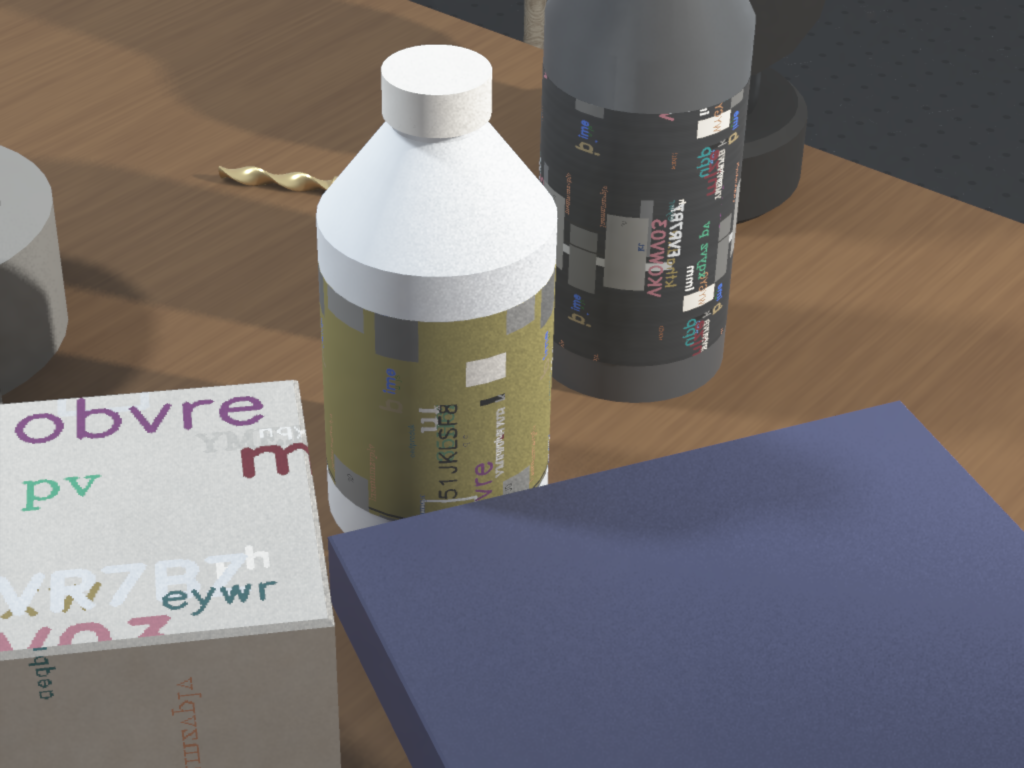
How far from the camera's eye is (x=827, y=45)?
2.951 meters

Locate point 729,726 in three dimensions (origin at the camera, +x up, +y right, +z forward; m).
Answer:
(-0.088, 0.056, 0.514)

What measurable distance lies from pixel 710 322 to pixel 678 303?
2.0 cm

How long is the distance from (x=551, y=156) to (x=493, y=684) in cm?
19.0

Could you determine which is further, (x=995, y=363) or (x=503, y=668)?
(x=995, y=363)

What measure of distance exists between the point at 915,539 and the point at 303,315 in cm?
24.3

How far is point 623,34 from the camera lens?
599mm

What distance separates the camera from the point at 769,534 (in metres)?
0.577

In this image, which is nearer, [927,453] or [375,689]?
[375,689]

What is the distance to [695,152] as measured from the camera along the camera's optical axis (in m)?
0.621

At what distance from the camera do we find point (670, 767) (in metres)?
0.502

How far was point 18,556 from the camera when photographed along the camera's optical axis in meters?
0.266

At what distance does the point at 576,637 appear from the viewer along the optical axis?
0.540 m

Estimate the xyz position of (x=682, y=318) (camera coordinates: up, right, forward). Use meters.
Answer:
(0.021, 0.056, 0.656)

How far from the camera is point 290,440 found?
28.7 cm

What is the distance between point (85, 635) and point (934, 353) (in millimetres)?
491

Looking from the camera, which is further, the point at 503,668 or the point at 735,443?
the point at 735,443
